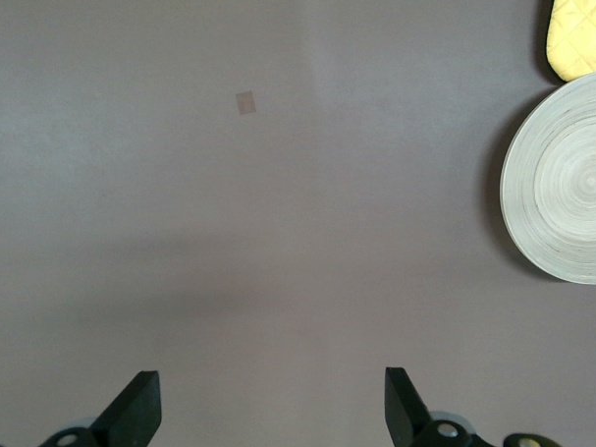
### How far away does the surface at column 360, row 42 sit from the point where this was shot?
53.2 cm.

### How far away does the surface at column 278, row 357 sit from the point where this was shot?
60.2 cm.

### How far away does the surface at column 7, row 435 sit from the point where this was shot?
62.4 cm.

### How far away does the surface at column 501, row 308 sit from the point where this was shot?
59.0 cm.

